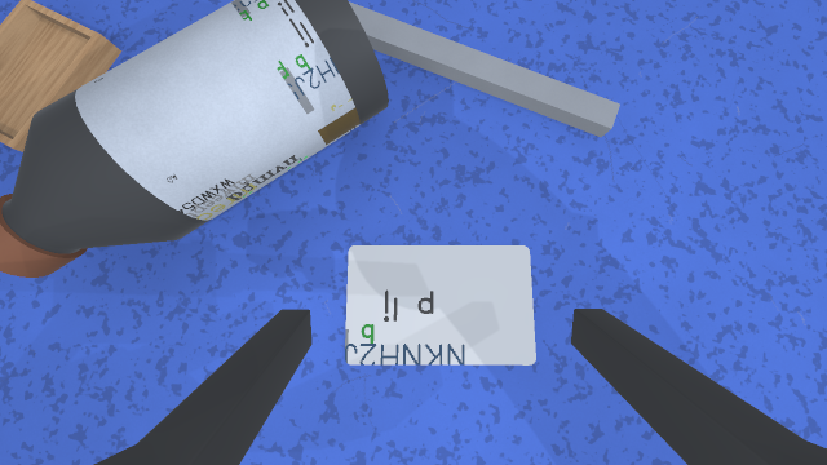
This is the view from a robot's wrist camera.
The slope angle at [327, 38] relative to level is 31°.
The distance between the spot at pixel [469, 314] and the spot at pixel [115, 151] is 142 millimeters.
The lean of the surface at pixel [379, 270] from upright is 90°.
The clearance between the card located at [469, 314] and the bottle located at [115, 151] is 44 millimeters.
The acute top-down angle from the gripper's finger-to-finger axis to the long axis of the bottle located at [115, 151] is 35°.
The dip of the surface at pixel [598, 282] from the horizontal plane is 0°.
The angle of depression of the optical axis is 80°.
